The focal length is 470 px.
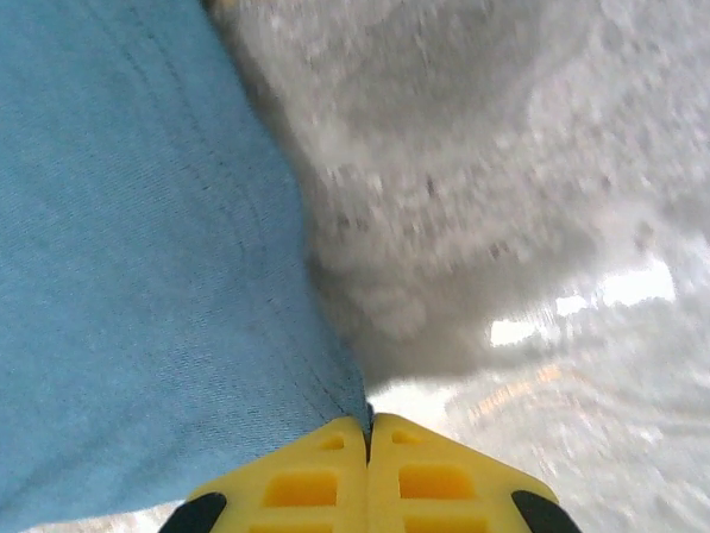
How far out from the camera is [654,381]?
0.095m

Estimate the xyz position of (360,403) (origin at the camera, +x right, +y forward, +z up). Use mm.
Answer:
(1, 96, -29)

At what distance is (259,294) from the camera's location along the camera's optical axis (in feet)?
0.334

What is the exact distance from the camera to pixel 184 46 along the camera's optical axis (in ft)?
0.278

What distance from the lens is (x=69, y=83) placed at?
0.091 meters

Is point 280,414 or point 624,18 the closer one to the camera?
point 624,18

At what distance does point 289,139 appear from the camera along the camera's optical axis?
0.292 feet

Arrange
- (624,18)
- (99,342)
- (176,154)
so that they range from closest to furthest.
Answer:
(624,18), (176,154), (99,342)

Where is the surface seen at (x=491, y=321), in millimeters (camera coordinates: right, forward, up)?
(28, 96, -12)

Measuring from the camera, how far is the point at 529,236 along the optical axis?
88 mm

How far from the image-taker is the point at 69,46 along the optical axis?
3.47 inches

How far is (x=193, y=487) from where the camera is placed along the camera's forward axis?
0.415 ft

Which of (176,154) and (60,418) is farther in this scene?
(60,418)

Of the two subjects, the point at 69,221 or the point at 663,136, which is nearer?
the point at 663,136

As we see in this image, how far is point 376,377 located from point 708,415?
0.070 metres

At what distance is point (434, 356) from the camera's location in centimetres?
10.2

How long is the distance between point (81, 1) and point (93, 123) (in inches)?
0.85

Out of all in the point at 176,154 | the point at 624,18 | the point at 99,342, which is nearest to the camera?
the point at 624,18

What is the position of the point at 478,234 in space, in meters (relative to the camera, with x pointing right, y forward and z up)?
(0.024, 0.090, 0.006)

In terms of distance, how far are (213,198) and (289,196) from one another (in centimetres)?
1.6

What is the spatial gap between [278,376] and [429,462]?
47 mm

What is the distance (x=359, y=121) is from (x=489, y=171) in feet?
0.084

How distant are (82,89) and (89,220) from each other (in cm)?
2.7
